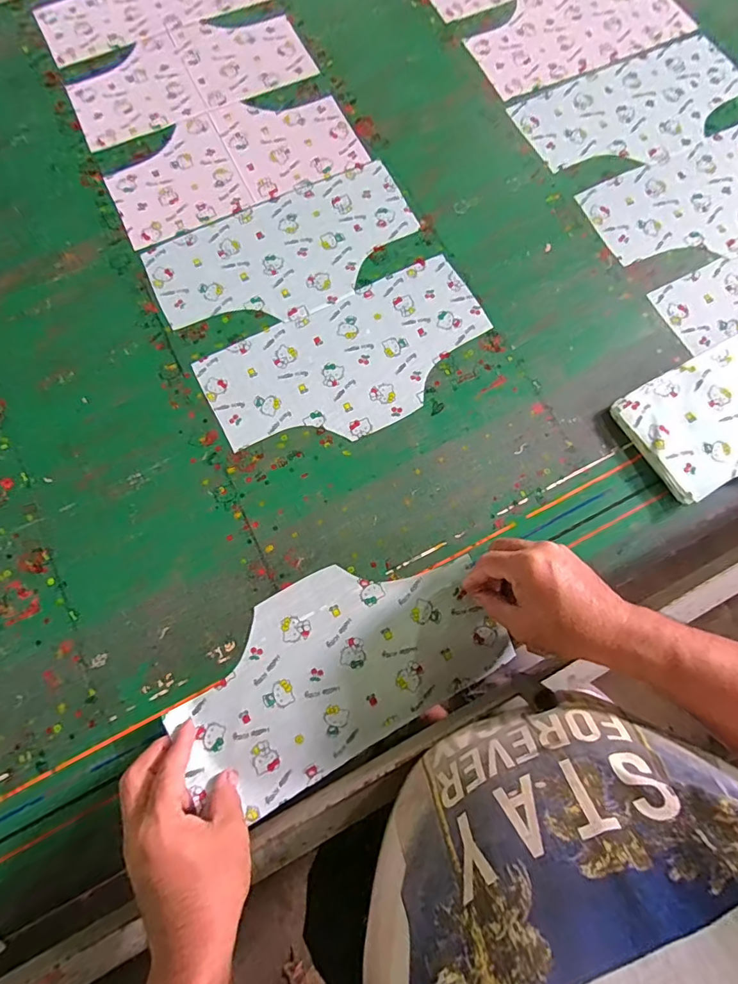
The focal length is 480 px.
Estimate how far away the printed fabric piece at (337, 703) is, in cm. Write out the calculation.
Endpoints: (188, 790), (478, 607)
Actual span ≈ 33.4 cm
Apparent span = √((478 − 188)² + (790 − 607)²) = 343 px
Distance from the camera = focal length × actual span ÷ apparent span = 480 × 33.4 ÷ 343 = 46.7 cm
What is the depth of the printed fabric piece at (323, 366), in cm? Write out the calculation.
Endpoints: (218, 423), (482, 307)
Actual span ≈ 32.5 cm
Apparent span = √((482 − 218)² + (423 − 307)²) = 288 px
Distance from the camera = focal length × actual span ÷ apparent span = 480 × 32.5 ÷ 288 = 54.2 cm
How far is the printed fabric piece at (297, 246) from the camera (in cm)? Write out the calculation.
Endpoints: (160, 309), (410, 209)
Actual span ≈ 32.6 cm
Apparent span = √((410 − 160)² + (309 − 209)²) = 269 px
Distance from the camera = focal length × actual span ÷ apparent span = 480 × 32.6 ÷ 269 = 58.2 cm
